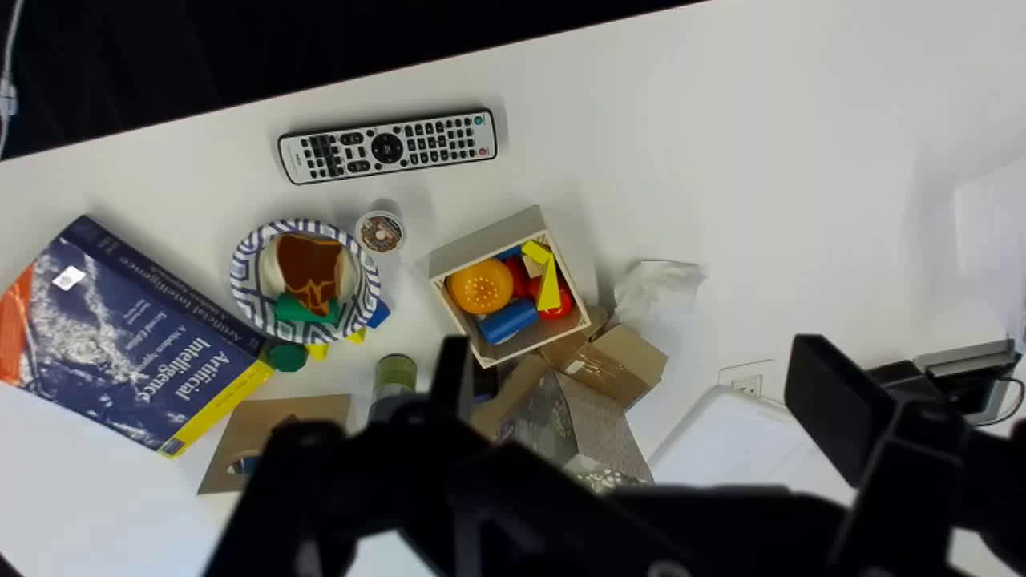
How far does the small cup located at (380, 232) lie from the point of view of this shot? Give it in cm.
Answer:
58.4 cm
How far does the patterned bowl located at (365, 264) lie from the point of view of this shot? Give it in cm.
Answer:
60.1 cm
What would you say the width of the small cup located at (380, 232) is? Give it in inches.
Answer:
1.9 in
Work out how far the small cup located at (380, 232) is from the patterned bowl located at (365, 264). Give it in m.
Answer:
0.041 m
